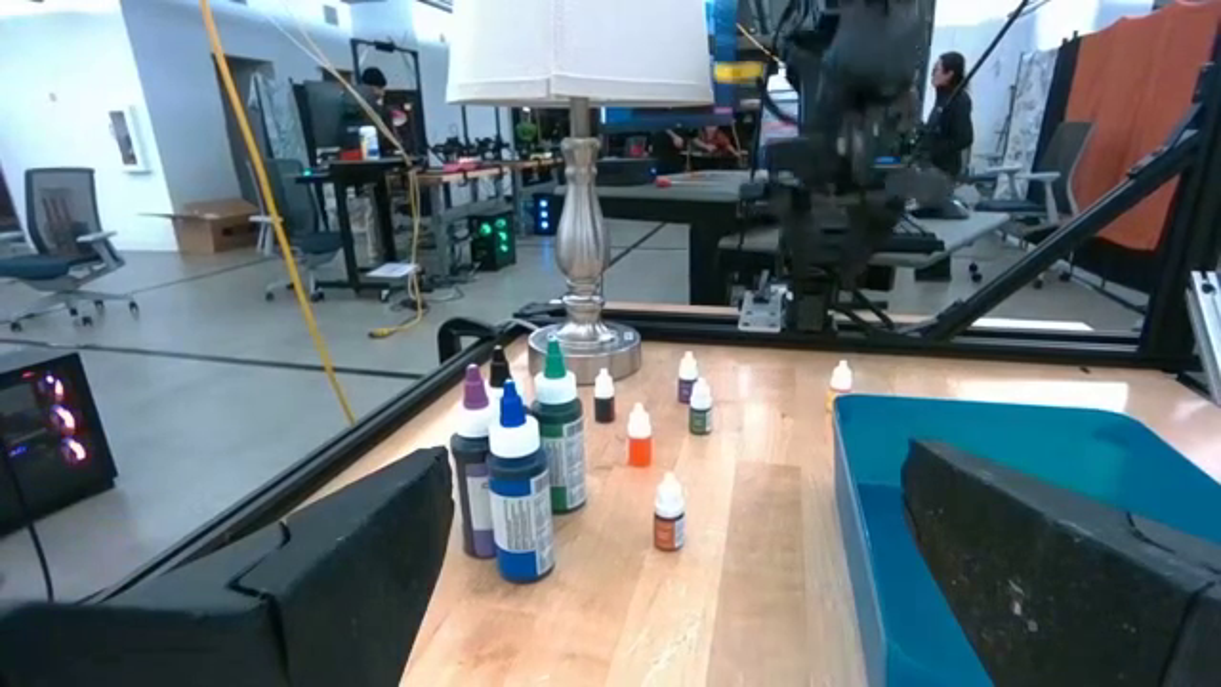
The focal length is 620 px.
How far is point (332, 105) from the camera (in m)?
3.557
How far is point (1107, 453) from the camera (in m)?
0.385
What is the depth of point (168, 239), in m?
5.104
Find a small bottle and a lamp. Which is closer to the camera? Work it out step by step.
Small bottle: at (672, 504), depth ≈ 38.4 cm
Lamp: at (544, 54), depth ≈ 47.0 cm
Compare the depths: 38.4 < 47.0
Closer: small bottle
